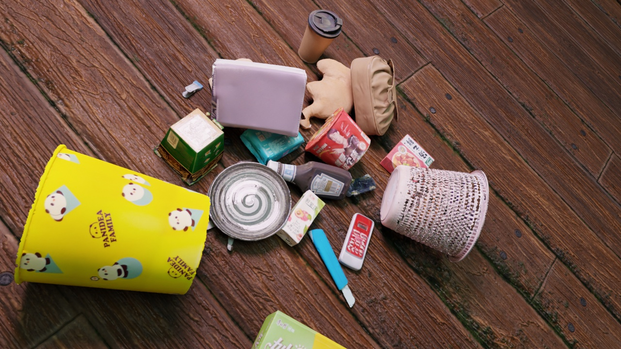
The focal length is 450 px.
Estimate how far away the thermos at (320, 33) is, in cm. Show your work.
Opposite edges: (328, 10), (311, 63)
True span across the line of sight: about 15.0 cm
Span in pixels = sqrt((328 - 311)^2 + (63 - 10)^2) = 56 px
Distance from the camera = focal length * true span / span in pixels = 450 * 15.0 / 56 = 120.5 cm
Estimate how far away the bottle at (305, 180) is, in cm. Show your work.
Opposite edges: (266, 164), (349, 186)
True span across the line of sight: about 19.8 cm
Span in pixels = sqrt((349 - 266)^2 + (186 - 164)^2) = 86 px
Distance from the camera = focal length * true span / span in pixels = 450 * 19.8 / 86 = 103.6 cm
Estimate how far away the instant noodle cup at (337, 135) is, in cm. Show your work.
Opposite edges: (343, 109), (306, 151)
True span across the line of sight: about 13.5 cm
Span in pixels = sqrt((343 - 306)^2 + (151 - 109)^2) = 56 px
Distance from the camera = focal length * true span / span in pixels = 450 * 13.5 / 56 = 108.5 cm
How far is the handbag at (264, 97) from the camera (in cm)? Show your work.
Opposite edges: (211, 89), (303, 103)
True span across the line of sight: about 20.3 cm
Span in pixels = sqrt((303 - 211)^2 + (103 - 89)^2) = 93 px
Distance from the camera = focal length * true span / span in pixels = 450 * 20.3 / 93 = 98.2 cm
